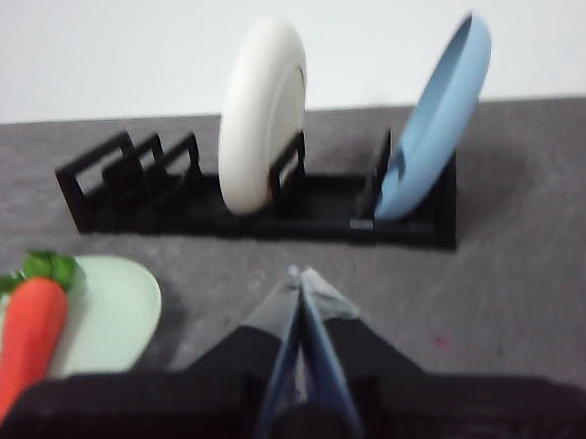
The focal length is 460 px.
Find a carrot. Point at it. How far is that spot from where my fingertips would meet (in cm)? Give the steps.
Where the fingertips would meet: at (301, 282), depth ≈ 13.4 cm
Carrot: at (35, 317), depth ≈ 34.4 cm
Forward = object depth − fingertip depth = 34.4 − 13.4 = 21.0 cm
Right of the fingertips ≈ -19.5 cm
Down from the fingertips ≈ 6.6 cm
Straight-line distance = √(forward² + right² + down²) = √(21.0² + (-19.5)² + 6.6²) = 29.4 cm
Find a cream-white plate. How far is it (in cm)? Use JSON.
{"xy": [113, 317], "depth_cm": 38.3}
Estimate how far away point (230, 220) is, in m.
0.467
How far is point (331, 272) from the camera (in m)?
0.403
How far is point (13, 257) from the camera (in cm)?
49.8
